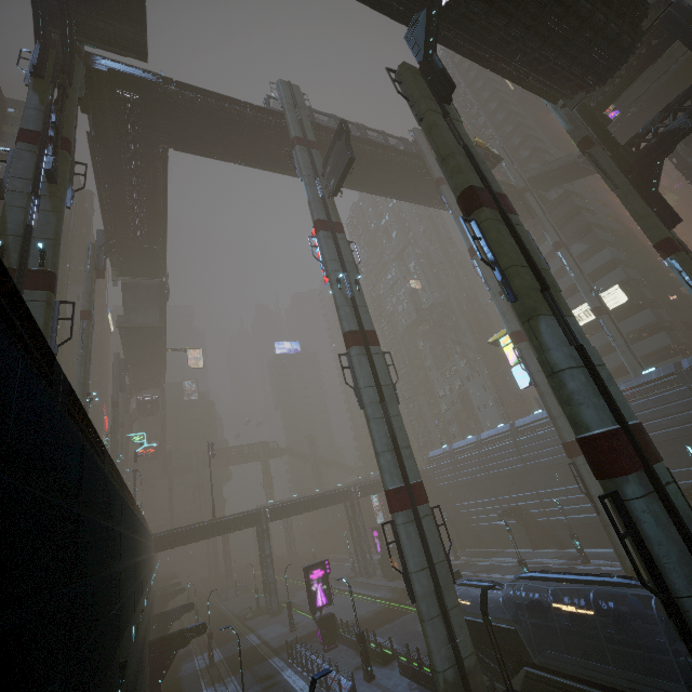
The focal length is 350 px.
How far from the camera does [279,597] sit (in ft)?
173

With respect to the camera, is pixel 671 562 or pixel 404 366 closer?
pixel 671 562

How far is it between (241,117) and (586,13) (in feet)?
79.9

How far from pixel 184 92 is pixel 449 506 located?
5822cm

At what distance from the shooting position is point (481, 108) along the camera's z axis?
57.8 meters

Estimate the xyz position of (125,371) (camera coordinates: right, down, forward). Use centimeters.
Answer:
(-3398, 392, 5344)

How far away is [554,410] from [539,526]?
74.5 feet

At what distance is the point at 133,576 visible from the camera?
12945mm

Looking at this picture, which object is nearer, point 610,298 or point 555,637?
point 555,637

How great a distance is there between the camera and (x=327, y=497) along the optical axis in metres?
49.9

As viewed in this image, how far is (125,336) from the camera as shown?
161ft

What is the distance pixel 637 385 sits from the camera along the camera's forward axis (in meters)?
31.8

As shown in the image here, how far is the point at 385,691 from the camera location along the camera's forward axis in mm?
19828

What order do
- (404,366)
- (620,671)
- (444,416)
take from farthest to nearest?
(404,366), (444,416), (620,671)

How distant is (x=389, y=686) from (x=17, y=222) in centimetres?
3118

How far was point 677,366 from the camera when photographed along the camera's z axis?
29.7m

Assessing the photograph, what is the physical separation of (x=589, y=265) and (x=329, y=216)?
39.0m

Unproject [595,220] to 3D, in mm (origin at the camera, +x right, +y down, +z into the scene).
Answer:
(33607, -16986, 46656)

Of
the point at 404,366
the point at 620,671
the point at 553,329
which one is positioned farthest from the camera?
the point at 404,366

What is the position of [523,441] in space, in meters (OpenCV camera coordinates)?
(21.27, 11.44, 41.38)

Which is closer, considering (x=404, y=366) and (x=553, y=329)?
(x=553, y=329)

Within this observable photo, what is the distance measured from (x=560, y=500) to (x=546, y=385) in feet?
64.2

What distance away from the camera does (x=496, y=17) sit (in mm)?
15688
